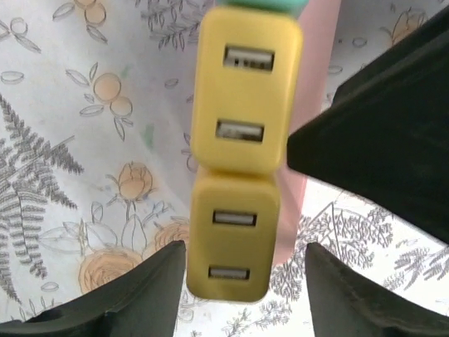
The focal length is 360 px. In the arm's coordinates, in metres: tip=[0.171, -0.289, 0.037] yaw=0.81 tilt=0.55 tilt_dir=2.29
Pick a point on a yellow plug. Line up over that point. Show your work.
Yellow plug: at (250, 43)
Where the gripper would land: (245, 248)
Gap right in the picture ≈ -0.001 m
Gap up in the picture ≈ 0.075 m
Picture right, in the arm's axes = (cos(yaw), sin(yaw)) = (cos(0.81), sin(0.81)) = (0.689, 0.724)
Picture up, in the arm's axes = (-sin(yaw), cos(yaw)) = (-0.724, 0.689)
Move = gap right × picture right + gap up × picture up = -0.001 × (0.689, 0.724) + 0.075 × (-0.724, 0.689) = (-0.055, 0.051) m
Target = tip + move = (0.171, -0.289) + (-0.055, 0.051) = (0.116, -0.238) m
Distance to move = √((-0.055)² + 0.051²) = 0.075 m
Lined up to begin with (within 0.02 m)? 0.075 ≥ 0.02, so no
